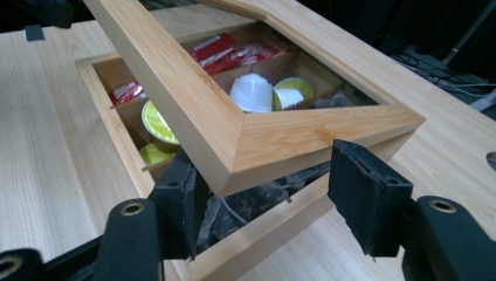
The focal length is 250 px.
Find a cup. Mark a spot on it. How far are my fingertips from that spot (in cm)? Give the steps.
Where the fingertips would meet: pixel (267, 160), depth ≈ 11.2 cm
Cup: pixel (250, 95), depth ≈ 24.0 cm
Ahead = object depth − fingertip depth = 24.0 − 11.2 = 12.8 cm
Right of the fingertips ≈ -0.5 cm
Down from the fingertips ≈ -5.2 cm
Total distance = √(ahead² + right² + down²) = √(12.8² + (-0.5)² + (-5.2)²) = 13.8 cm
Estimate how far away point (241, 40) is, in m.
0.317
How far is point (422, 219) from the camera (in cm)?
6.0
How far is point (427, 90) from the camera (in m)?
0.410
